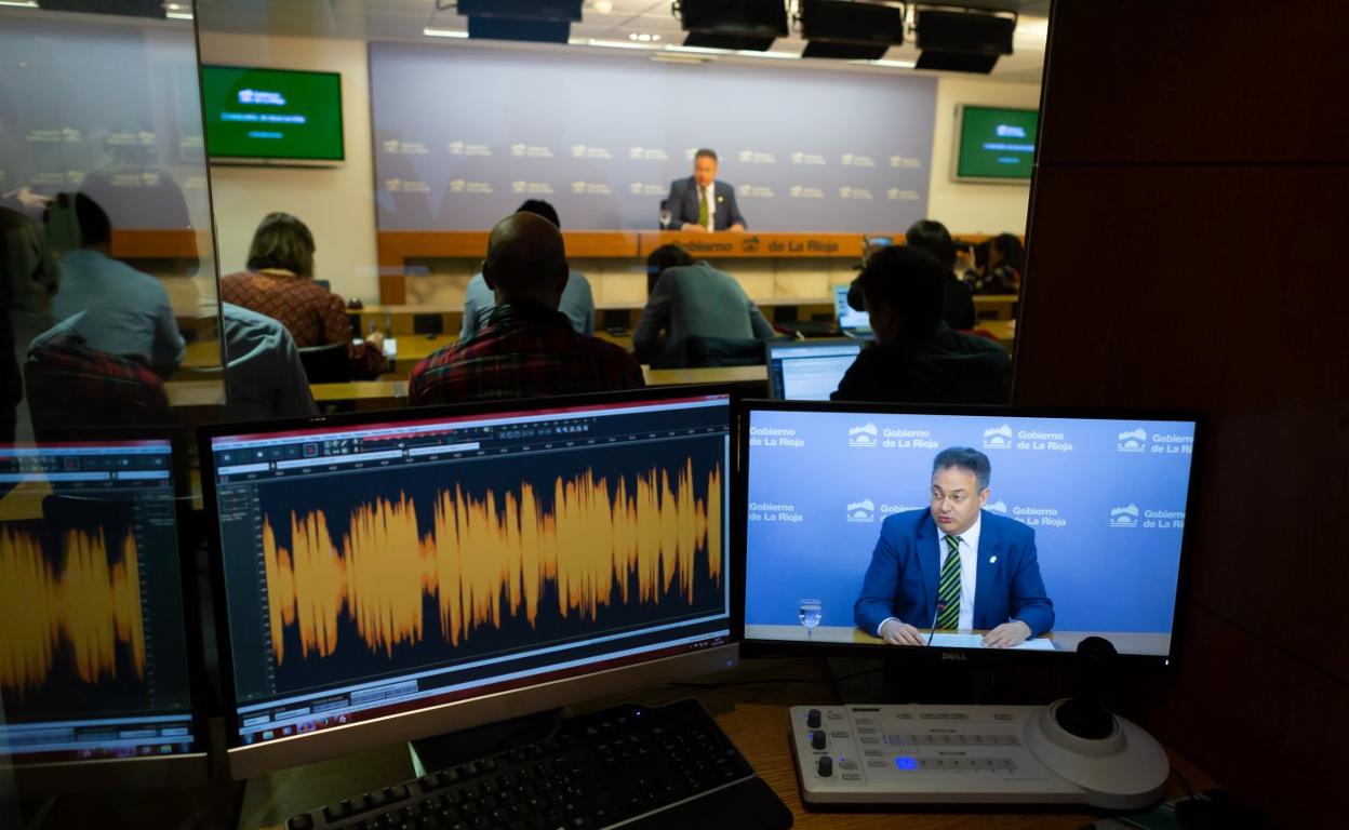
* **distance from camera to the laptop computer at pixel (809, 367) (cm):** 370
